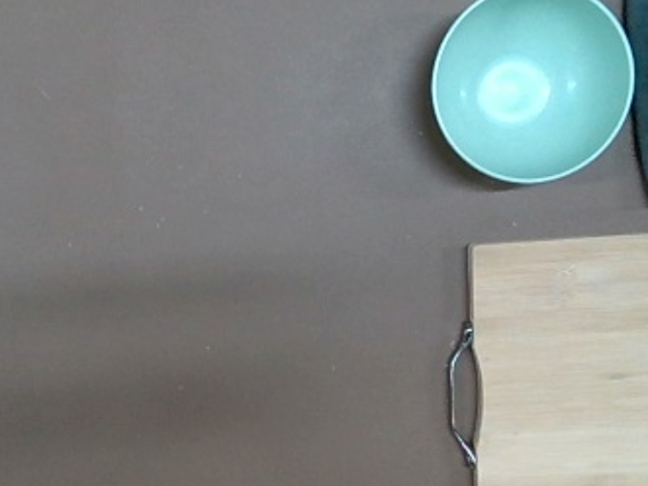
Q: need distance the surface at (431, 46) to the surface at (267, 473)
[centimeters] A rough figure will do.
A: Roughly 36 centimeters.
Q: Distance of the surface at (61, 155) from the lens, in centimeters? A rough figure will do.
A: That's 58 centimeters.
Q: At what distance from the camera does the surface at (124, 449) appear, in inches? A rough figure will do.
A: Roughly 24 inches.
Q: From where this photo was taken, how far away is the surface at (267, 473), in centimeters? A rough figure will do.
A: I'd estimate 61 centimeters.
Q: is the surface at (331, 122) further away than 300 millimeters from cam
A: yes
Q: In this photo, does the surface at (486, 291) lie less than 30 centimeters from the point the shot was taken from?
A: no
